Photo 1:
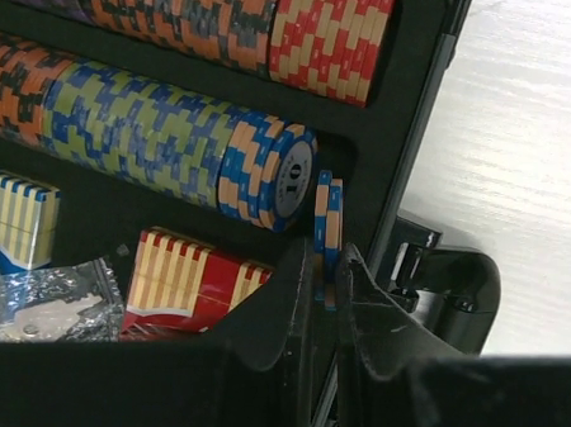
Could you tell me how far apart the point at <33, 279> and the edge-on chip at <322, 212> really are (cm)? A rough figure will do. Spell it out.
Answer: Twelve centimetres.
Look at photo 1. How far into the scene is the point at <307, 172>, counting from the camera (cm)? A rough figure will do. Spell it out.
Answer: Seventeen centimetres.
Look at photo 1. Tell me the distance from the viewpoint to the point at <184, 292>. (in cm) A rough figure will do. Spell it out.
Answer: Eighteen centimetres.
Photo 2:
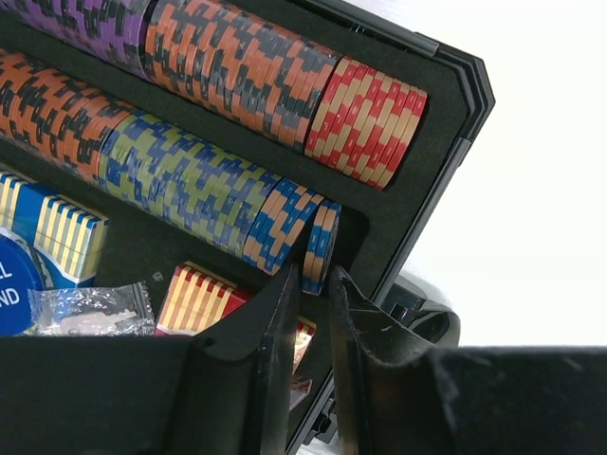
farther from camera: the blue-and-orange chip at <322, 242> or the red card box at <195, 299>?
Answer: The red card box.
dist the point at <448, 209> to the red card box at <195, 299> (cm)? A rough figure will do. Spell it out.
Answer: Thirteen centimetres.
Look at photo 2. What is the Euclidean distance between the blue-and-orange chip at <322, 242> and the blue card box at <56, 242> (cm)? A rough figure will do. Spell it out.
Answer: Twelve centimetres.
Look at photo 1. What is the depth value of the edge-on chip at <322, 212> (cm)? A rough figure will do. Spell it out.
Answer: Fourteen centimetres.
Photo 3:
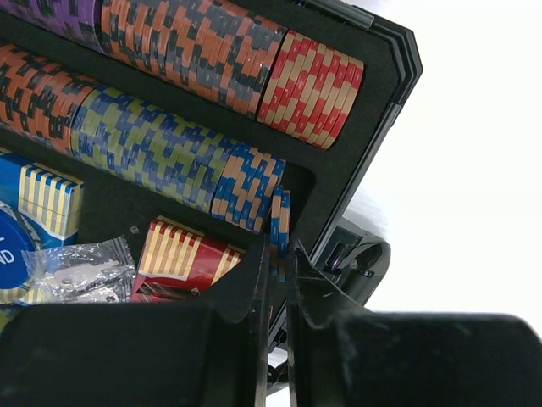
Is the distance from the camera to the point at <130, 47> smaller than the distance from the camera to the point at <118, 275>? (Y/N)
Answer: Y.
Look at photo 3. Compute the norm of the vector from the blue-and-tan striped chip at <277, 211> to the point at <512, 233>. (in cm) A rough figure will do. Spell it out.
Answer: Seventeen centimetres.
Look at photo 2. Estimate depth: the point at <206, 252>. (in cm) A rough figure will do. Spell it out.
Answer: Sixteen centimetres.
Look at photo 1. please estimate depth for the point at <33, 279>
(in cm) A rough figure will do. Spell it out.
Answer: Nineteen centimetres.
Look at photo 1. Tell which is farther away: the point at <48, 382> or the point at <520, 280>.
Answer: The point at <520, 280>.
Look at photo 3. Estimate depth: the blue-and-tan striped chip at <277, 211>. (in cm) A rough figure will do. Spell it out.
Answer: Thirteen centimetres.
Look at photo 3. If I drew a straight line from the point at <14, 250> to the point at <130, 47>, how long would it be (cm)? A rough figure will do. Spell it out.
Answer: Twelve centimetres.
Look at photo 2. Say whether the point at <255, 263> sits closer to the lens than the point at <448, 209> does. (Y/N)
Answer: Y.
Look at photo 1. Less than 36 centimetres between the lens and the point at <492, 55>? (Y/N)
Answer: Y.
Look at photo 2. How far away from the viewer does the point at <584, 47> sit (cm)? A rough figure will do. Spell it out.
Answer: Sixteen centimetres.
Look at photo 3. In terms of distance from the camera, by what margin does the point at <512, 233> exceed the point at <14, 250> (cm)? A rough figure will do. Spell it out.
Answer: Five centimetres.
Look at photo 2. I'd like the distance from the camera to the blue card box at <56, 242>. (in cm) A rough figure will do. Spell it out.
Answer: Sixteen centimetres.
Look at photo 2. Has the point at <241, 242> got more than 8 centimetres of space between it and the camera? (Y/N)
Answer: Y.
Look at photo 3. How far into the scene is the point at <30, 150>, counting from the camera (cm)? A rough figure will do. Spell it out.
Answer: Sixteen centimetres.
